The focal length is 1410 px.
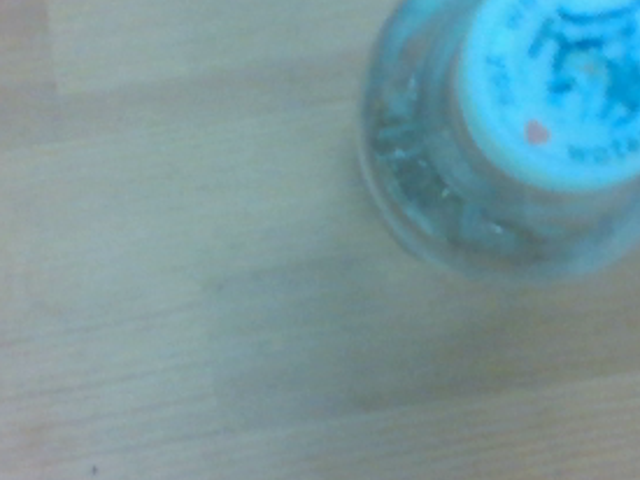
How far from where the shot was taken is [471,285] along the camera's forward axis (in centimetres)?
39.4

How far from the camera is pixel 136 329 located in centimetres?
39.7

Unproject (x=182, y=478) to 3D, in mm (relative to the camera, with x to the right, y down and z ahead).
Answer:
(-37, 65, 394)

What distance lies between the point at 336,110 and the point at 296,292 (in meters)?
0.05

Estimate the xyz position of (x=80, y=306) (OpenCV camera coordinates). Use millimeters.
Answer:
(-67, 18, 397)

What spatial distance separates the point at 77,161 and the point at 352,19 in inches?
3.45

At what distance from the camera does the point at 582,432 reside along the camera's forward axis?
0.39 metres

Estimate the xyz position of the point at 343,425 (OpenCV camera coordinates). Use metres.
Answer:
(0.006, 0.051, 0.394)

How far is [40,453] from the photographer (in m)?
0.40

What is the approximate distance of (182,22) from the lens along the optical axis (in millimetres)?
400

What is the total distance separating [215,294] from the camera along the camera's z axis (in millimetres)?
397

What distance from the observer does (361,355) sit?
39.5cm

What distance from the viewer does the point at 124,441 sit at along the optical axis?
39.5 centimetres

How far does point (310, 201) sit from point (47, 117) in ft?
0.26

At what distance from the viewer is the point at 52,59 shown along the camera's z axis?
401 mm

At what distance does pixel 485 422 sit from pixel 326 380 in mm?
45

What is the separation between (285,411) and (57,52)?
0.12m

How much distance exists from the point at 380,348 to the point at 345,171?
0.165 feet
